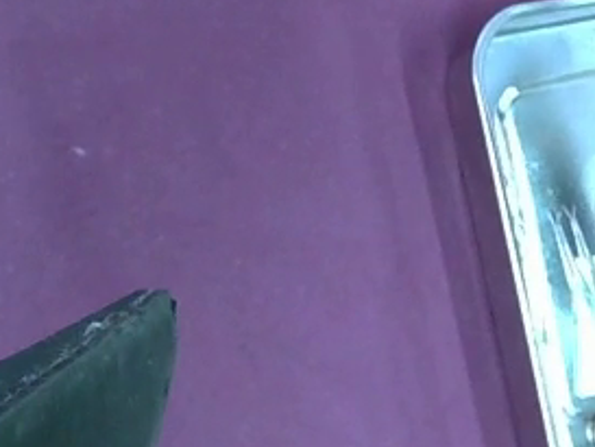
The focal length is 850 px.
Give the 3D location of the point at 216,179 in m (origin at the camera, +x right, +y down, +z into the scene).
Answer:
(-0.033, -0.018, 0.365)

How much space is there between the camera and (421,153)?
1.279 feet

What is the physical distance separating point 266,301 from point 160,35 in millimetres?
119

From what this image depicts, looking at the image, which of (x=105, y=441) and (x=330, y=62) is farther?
(x=330, y=62)

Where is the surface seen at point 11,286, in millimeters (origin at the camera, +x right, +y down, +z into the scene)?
(-108, 24, 345)

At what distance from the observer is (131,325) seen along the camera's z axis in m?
0.134

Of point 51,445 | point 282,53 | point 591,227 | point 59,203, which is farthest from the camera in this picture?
point 591,227

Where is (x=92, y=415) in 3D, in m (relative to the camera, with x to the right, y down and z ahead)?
(-0.027, 0.026, 0.119)

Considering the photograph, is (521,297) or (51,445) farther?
(521,297)

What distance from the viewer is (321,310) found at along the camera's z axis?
1.242 ft

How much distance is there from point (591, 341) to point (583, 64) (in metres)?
0.140

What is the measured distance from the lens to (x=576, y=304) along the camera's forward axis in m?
0.412

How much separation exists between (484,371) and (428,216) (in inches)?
3.15

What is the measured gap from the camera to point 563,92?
1.342ft

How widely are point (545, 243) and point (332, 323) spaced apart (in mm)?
115

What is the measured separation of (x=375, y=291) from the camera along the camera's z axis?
1.264 ft

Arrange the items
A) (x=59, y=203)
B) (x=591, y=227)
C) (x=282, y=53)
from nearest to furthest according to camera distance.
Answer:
1. (x=59, y=203)
2. (x=282, y=53)
3. (x=591, y=227)

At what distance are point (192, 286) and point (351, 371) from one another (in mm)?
81

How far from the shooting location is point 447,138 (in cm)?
39.4

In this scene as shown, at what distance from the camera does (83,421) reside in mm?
117

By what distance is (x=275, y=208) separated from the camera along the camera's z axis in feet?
1.220

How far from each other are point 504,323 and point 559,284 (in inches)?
1.48

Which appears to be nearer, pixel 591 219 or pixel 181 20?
pixel 181 20
